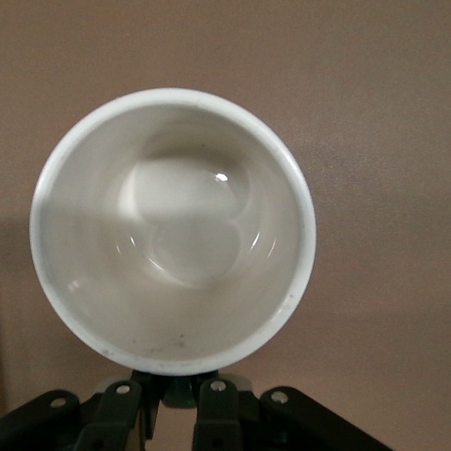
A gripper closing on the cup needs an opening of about 0.100 m.
